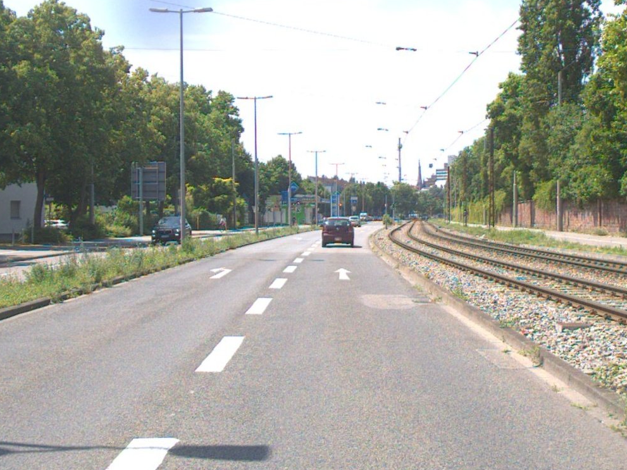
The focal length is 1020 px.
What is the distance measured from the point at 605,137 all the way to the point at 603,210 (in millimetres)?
7280

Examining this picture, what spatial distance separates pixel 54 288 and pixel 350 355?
9478 mm

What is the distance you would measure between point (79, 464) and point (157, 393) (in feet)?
8.37

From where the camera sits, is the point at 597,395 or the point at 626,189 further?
the point at 626,189

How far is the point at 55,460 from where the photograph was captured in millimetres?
6463

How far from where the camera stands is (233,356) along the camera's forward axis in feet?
37.1

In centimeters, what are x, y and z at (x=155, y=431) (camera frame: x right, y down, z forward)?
(-112, 133, 732)

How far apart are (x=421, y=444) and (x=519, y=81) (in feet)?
220

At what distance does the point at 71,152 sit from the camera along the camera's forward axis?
60.6 m

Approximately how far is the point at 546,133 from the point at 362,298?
5384cm

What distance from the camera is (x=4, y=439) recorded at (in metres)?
7.19

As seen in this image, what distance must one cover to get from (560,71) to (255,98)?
21.6m

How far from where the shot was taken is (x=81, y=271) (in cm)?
2158

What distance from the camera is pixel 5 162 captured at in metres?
54.8

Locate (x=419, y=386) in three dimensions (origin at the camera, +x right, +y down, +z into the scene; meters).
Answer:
(0.97, 1.31, 9.32)

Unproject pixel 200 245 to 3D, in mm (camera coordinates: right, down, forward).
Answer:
(-4409, 404, 40188)

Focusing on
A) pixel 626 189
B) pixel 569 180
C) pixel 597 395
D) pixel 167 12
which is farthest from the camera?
pixel 569 180

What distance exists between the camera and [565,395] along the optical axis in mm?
8776

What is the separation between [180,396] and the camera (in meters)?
8.72

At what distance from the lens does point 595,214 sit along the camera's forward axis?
5961 cm

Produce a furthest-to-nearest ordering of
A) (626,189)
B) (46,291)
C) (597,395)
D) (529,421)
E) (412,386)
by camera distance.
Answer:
1. (626,189)
2. (46,291)
3. (412,386)
4. (597,395)
5. (529,421)

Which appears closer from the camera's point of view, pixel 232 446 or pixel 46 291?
pixel 232 446

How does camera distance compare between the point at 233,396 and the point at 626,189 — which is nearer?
the point at 233,396
